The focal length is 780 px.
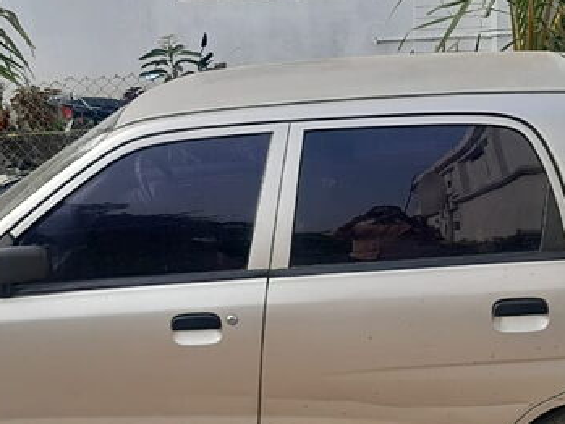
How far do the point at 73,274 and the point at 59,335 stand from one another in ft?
0.74

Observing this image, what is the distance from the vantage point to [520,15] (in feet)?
14.6

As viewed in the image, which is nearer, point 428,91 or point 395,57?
point 428,91

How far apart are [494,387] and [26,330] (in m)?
1.65

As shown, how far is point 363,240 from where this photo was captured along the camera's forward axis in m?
2.71

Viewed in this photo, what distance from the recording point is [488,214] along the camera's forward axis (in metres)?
2.65

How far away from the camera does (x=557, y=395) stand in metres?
2.63

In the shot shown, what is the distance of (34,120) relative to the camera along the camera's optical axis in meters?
8.06

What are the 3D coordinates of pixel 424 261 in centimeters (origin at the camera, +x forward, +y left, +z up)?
(265, -49, -17)

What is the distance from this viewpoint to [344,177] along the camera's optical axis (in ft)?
8.98

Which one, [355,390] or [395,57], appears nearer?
[355,390]

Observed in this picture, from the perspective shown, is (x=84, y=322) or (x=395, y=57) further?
(x=395, y=57)

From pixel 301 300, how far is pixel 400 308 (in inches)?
13.2

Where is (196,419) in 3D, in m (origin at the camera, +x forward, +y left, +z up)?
(2.79, 0.31, -0.75)

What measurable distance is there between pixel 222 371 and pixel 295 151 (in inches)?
32.1

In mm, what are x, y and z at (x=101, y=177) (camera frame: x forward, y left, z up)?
(2824, 656, 125)

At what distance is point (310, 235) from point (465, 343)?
65 cm

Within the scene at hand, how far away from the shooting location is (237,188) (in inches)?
109

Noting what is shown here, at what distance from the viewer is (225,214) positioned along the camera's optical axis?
9.11 feet

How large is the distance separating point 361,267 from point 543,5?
2523 millimetres

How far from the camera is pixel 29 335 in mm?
2756
